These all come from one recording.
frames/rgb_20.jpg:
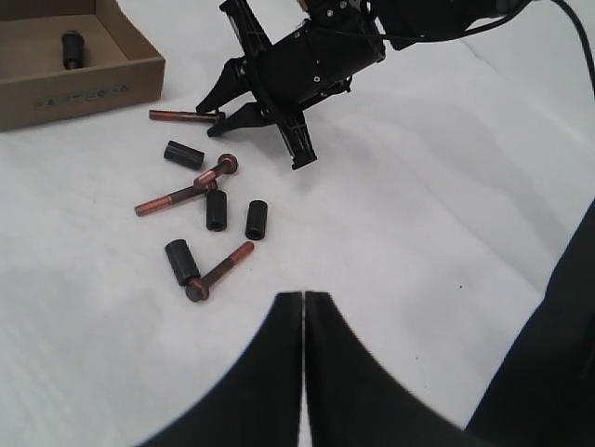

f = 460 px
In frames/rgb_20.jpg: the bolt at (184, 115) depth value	48.3 centimeters
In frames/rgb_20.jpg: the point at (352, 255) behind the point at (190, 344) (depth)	10.2 centimeters
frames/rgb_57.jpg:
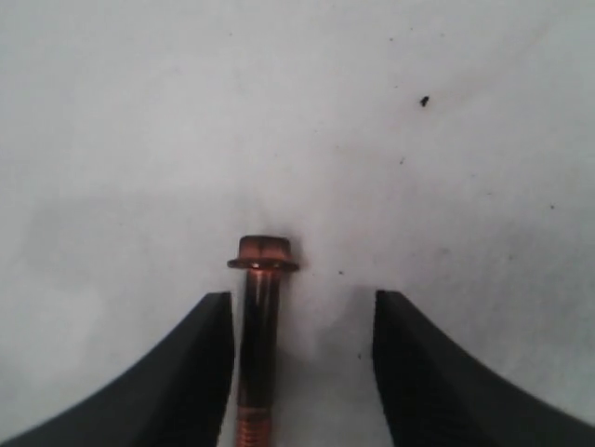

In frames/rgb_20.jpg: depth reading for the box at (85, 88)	42.0 centimeters
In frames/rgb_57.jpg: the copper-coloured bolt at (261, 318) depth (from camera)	13.0 centimeters
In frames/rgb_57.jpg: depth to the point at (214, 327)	9.7 centimeters
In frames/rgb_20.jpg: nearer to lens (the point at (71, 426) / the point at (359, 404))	the point at (359, 404)
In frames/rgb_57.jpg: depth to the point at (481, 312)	13.1 centimeters
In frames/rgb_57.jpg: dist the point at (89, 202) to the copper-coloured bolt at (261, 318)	8.3 centimeters
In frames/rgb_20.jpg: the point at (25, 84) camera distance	38.0 centimeters
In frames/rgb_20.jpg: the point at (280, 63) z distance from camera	38.4 centimeters
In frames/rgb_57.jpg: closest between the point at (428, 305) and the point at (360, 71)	the point at (428, 305)
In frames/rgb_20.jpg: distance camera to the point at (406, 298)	44.4 centimeters
